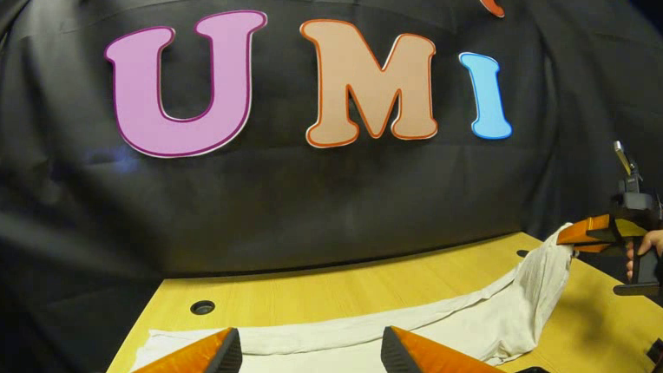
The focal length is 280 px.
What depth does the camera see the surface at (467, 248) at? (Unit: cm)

70.2

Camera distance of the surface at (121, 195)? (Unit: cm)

43.7

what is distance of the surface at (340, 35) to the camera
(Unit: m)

0.491

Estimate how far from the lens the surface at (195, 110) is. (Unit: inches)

17.7

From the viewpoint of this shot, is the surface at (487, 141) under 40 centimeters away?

No

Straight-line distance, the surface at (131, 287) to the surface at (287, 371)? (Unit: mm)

458

